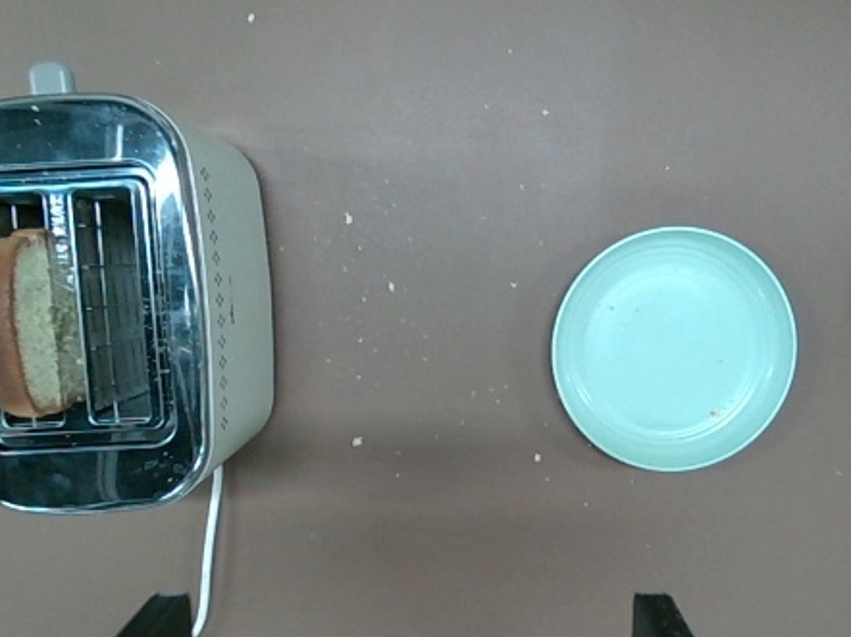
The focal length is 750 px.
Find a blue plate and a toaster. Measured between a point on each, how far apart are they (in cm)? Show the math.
Blue plate: pixel (676, 339), depth ≈ 61.2 cm
Toaster: pixel (151, 208), depth ≈ 42.8 cm
Difference in the image plane ≈ 36.4 cm
Depth difference = 61.2 - 42.8 = 18.4 cm
Straight-line distance = √(difference in the image plane² + depth difference²) = √(36.4² + 18.4²) = 40.8 cm
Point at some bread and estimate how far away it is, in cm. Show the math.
Location: (25, 305)
Edge pixels: (16, 232), (38, 414)
Apparent span = √((38 - 16)² + (414 - 232)²) = 183 px
Actual span ≈ 10.0 cm
Depth = focal length · actual span / apparent span = 750 · 10.0 / 183 = 41.0 cm
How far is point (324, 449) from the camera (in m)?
0.625
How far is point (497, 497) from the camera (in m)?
0.630
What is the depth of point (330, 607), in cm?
63.8
